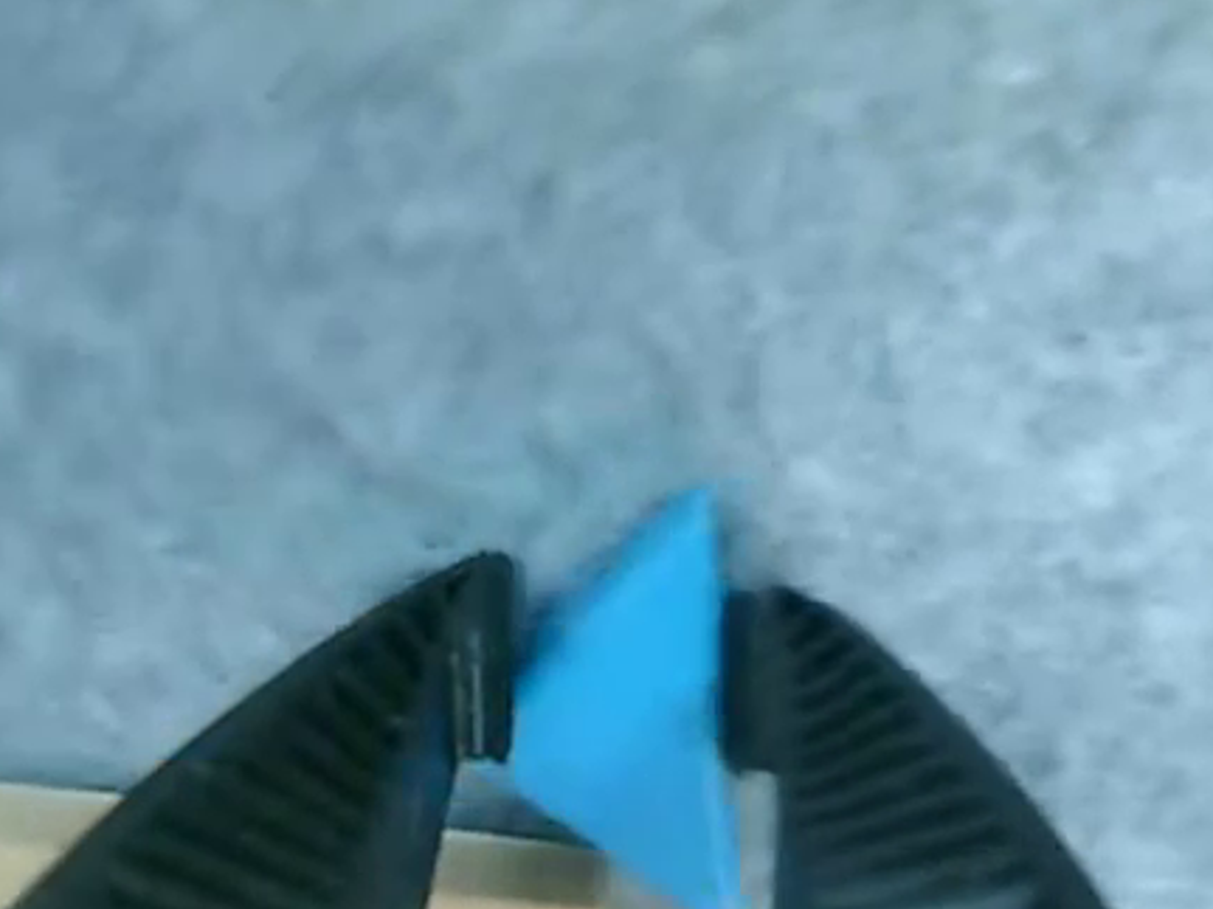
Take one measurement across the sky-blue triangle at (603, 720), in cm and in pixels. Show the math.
Actual size ≈ 1.8 cm
Edge pixels: (513, 727), (718, 713)
Size in the image = √((718 − 513)² + (727 − 713)²) = 205 px
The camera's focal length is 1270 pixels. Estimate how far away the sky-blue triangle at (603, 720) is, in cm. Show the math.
Distance = focal length × actual size ÷ size in the image = 1270 × 1.8 ÷ 205 = 11.2 cm
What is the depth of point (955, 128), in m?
0.10
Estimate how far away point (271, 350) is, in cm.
11.3
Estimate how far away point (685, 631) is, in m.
0.11
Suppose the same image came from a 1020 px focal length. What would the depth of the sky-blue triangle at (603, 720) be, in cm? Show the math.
Distance = focal length × actual size ÷ size in the image = 1020 × 1.8 ÷ 205 = 9.0 cm
